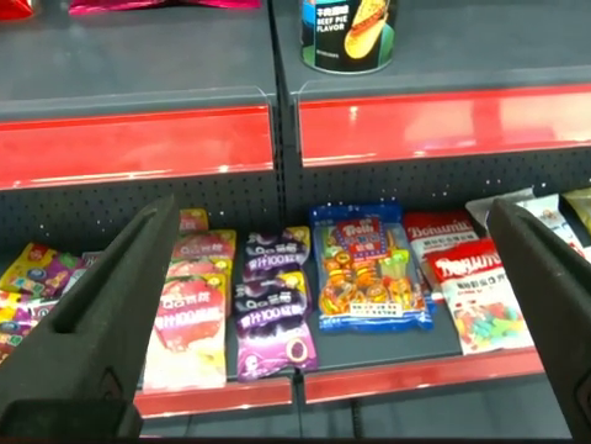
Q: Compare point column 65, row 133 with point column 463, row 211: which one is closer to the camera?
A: point column 65, row 133
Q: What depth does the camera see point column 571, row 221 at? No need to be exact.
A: about 73 centimeters
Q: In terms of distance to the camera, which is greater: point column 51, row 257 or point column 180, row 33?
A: point column 51, row 257
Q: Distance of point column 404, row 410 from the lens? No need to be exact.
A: about 63 centimeters
